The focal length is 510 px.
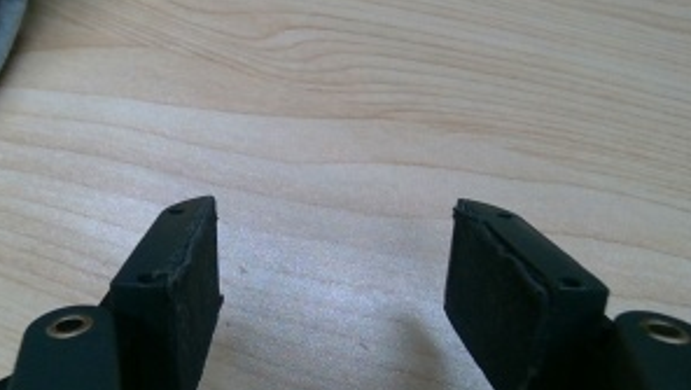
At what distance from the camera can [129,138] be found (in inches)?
5.41

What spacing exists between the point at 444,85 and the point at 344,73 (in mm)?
31

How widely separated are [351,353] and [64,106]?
0.354 feet

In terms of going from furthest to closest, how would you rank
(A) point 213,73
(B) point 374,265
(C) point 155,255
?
(A) point 213,73 → (B) point 374,265 → (C) point 155,255

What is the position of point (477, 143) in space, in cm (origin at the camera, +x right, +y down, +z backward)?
(3.7, -1.4, -14.8)

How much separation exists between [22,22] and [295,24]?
9.0 cm

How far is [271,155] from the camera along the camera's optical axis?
0.456ft

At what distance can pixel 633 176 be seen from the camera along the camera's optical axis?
14.7 centimetres

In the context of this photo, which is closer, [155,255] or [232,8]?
[155,255]

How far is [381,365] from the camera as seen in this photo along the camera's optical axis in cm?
11.0

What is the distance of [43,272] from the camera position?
11.3 cm

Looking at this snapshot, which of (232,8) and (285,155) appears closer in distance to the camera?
(285,155)

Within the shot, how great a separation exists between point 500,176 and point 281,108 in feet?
0.21

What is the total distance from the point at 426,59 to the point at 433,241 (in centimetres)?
6.6

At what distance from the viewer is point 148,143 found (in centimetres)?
13.7

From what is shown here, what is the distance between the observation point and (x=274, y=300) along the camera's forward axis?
0.12 m

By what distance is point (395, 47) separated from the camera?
16.7 centimetres

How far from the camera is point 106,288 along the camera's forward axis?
0.11 meters

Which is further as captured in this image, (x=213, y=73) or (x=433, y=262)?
(x=213, y=73)

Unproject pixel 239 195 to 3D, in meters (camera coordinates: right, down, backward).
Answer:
(-0.028, 0.000, -0.131)

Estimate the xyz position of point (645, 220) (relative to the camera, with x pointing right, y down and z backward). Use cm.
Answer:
(7.7, 0.7, -13.9)

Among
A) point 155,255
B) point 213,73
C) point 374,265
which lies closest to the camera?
point 155,255
